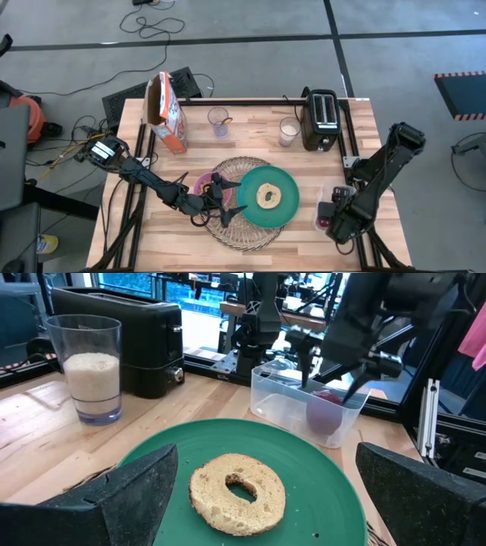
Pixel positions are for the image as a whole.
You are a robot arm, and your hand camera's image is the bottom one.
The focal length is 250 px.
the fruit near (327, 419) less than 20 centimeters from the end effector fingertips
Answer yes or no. no
